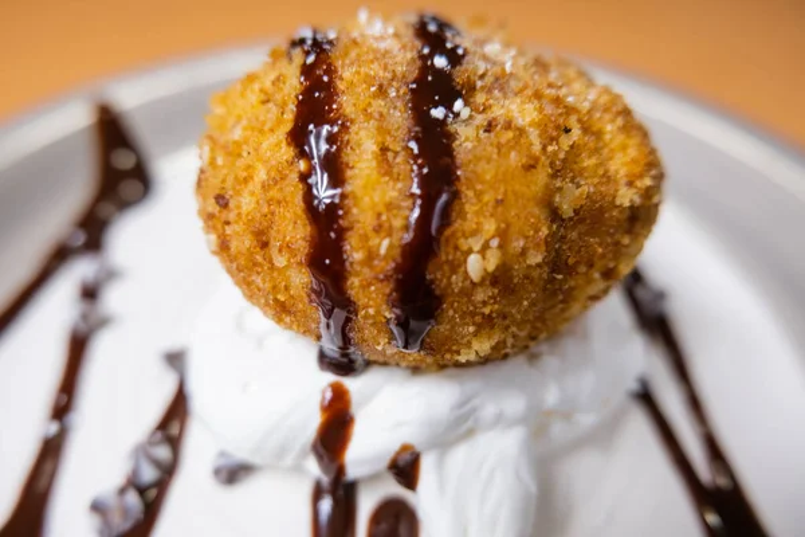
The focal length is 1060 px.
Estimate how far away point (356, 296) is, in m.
0.171
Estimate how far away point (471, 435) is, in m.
0.193
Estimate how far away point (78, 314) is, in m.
0.229
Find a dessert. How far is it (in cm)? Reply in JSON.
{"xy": [423, 193], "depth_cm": 16.5}
